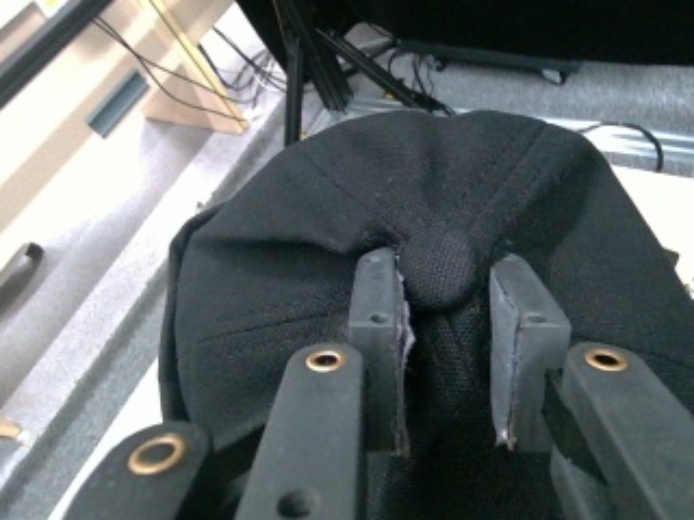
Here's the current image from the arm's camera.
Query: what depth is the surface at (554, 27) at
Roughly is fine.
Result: 1.2m
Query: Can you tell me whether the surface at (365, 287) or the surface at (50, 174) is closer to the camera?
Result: the surface at (365, 287)
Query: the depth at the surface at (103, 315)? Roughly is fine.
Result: 1.5m
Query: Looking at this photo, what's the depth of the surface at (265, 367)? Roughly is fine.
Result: 0.1m
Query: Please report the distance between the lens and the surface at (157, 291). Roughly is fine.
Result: 1.5m
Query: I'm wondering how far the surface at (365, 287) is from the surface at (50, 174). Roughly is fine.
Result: 1.5m
